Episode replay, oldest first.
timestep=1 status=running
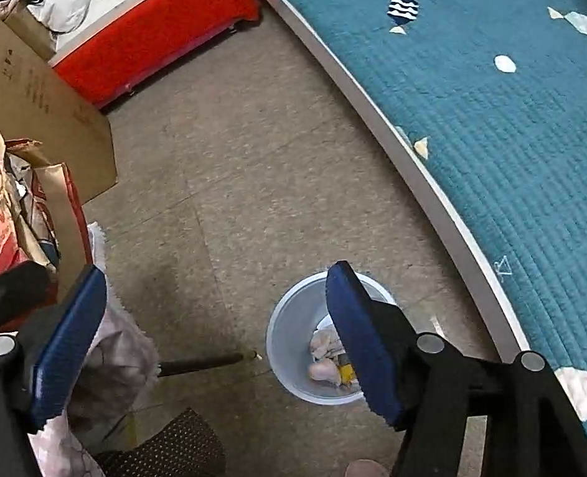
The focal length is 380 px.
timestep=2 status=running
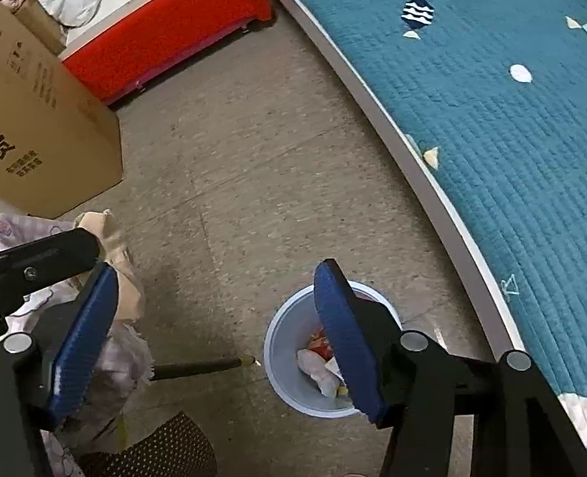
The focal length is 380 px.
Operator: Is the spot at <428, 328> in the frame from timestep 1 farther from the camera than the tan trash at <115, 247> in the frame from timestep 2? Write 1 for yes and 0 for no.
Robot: 1
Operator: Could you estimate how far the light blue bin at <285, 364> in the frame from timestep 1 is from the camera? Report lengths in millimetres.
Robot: About 722 millimetres.
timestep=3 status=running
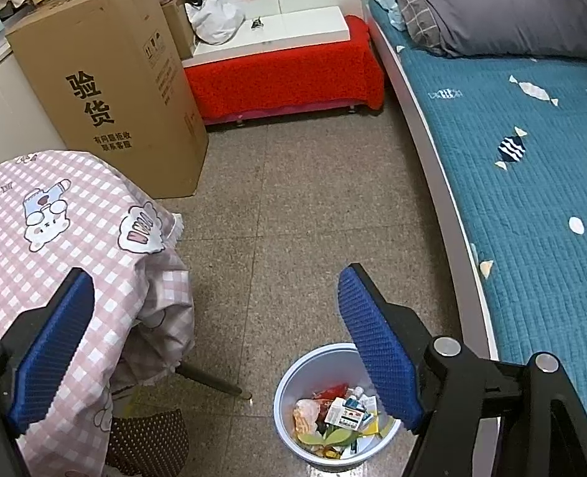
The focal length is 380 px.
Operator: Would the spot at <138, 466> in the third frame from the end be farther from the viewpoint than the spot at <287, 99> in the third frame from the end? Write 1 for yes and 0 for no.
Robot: 0
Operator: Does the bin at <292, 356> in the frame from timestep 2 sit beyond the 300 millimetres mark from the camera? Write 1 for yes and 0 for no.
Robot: 1
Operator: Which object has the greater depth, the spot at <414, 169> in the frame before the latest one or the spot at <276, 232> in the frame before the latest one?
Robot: The spot at <276, 232> in the frame before the latest one.
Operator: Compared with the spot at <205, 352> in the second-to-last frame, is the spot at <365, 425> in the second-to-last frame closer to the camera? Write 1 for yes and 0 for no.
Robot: 1
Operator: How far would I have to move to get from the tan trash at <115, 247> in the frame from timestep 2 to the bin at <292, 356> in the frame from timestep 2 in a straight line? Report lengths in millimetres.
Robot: About 674 millimetres.
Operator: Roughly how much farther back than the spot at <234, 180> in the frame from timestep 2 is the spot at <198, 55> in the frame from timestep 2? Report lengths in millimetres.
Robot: About 258 millimetres.
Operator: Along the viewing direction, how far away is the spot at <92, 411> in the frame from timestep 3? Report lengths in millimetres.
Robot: About 298 millimetres.
